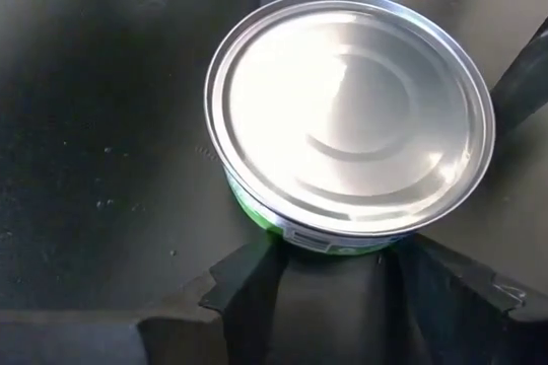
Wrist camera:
1. What vertical jog, in the gripper's own frame, puts the fingertips in line with the bright silver lid at (349, 107) (centimeters)? A rough figure will do. Write numbers in words.
Up: five centimetres.
2. I'd like the distance from the camera to the bright silver lid at (349, 107). Report lengths in centimeters. A rough figure will do. Write numbers in words.
Nine centimetres.
